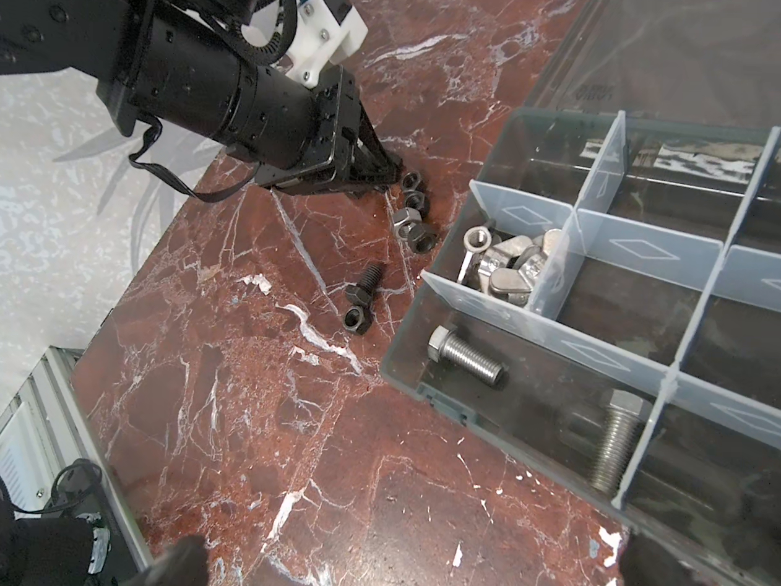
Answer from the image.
Along the viewing direction, how far away is the silver screw seen at (x=452, y=348)?
Options: 4.9 inches | 11.0 inches | 7.4 inches | 3.3 inches
11.0 inches
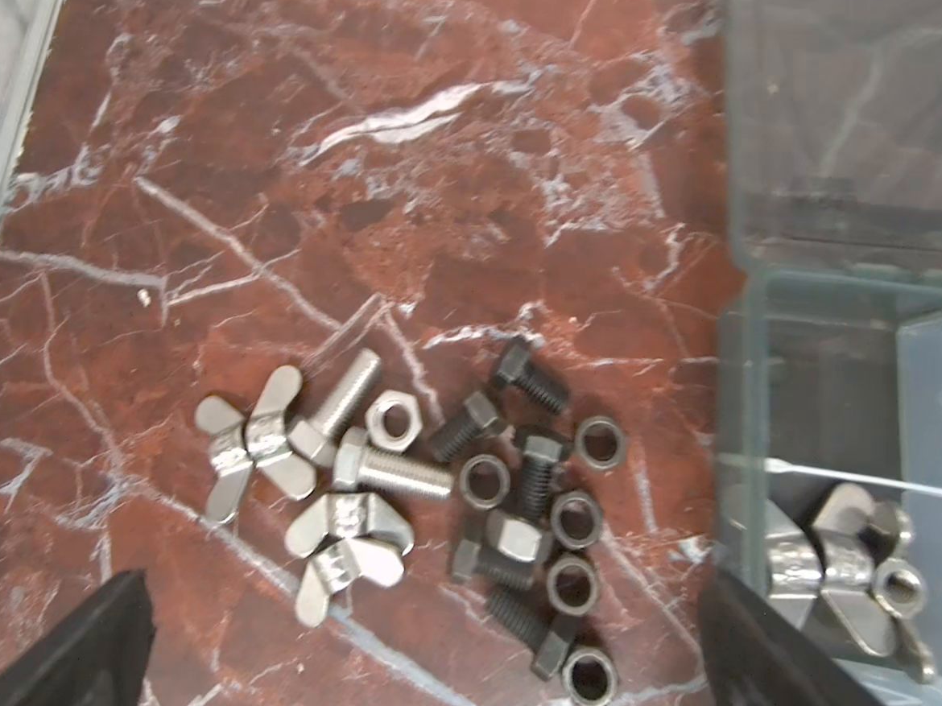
Along the viewing direction, how far away is the black screw seen at (x=515, y=369)?
Options: 14.8 inches | 24.6 inches | 8.9 inches
8.9 inches
